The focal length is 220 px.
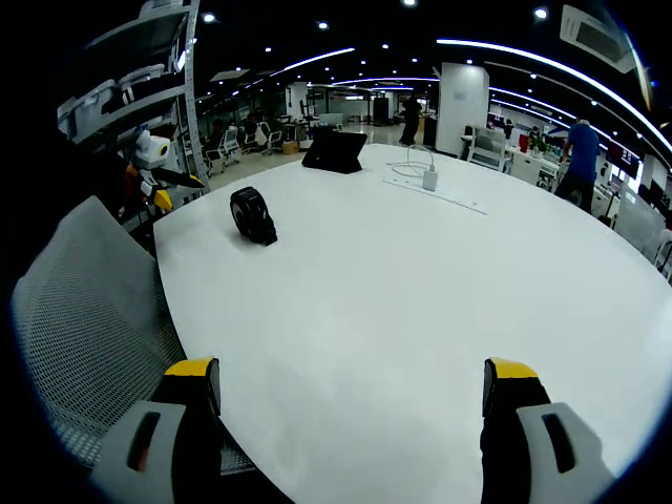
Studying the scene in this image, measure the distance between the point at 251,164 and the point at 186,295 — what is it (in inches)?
178.12

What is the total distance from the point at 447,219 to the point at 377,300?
26.4 centimetres

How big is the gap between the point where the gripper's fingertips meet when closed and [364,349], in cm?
9.1

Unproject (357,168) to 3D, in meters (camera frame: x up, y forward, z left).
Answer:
(0.288, 0.678, -0.042)

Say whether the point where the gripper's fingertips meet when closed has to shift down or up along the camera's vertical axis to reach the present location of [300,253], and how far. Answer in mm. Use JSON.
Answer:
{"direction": "up", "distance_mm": 69}

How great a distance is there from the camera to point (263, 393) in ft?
0.557

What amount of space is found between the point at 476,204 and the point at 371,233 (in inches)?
12.80

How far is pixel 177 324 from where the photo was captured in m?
0.225

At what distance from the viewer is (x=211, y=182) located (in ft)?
10.929

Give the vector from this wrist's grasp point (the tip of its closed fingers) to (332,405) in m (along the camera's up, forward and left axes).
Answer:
(-0.066, 0.038, 0.014)

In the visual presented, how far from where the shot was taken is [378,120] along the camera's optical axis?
5.470 m

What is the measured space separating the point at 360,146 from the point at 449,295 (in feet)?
1.819

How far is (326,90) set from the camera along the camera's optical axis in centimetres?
522.3

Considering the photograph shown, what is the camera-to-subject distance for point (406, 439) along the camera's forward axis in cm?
13.3

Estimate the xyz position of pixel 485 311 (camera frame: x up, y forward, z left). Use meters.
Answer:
(-0.066, 0.232, -0.176)

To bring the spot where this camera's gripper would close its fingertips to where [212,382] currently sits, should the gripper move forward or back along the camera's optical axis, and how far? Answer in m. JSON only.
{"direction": "back", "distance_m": 0.044}

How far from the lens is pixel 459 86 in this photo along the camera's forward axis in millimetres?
3584

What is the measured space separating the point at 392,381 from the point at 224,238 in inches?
14.86

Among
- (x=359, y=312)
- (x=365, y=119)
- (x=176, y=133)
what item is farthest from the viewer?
(x=365, y=119)

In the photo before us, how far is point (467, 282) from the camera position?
274 millimetres

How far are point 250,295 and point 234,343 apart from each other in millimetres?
74

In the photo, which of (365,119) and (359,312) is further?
(365,119)

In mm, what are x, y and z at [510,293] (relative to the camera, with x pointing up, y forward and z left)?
(-50, 250, -236)

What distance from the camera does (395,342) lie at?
0.213 metres

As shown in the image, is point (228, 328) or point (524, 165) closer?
point (228, 328)

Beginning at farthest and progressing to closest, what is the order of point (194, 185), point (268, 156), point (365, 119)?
point (365, 119) > point (268, 156) > point (194, 185)
